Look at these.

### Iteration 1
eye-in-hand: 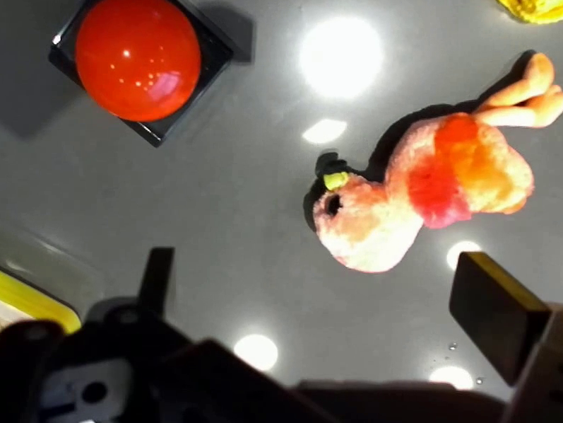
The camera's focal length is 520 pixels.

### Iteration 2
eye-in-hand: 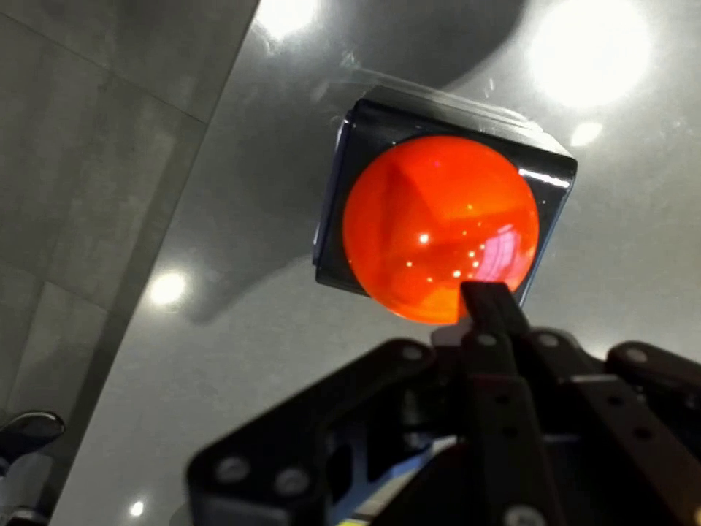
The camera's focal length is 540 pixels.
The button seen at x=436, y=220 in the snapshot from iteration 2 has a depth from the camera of 210mm.
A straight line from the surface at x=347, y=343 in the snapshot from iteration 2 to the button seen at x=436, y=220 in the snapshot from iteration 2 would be 183mm long.
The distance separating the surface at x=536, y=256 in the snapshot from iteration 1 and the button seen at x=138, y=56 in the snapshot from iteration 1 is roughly 422mm.
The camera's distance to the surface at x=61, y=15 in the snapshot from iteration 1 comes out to 422mm.
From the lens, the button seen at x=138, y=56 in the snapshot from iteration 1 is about 331mm away.
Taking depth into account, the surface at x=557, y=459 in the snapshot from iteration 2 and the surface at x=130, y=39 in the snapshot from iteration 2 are 1297mm apart.
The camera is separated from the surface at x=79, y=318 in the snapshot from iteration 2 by 1475mm.
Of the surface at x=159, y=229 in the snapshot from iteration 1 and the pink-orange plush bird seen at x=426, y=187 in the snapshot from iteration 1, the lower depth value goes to the pink-orange plush bird seen at x=426, y=187 in the snapshot from iteration 1.
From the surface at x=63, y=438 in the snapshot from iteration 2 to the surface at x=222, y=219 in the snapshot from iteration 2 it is 1615mm.
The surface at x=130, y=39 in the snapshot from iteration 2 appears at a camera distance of 1174mm.
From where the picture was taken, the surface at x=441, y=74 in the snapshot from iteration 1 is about 463mm away.
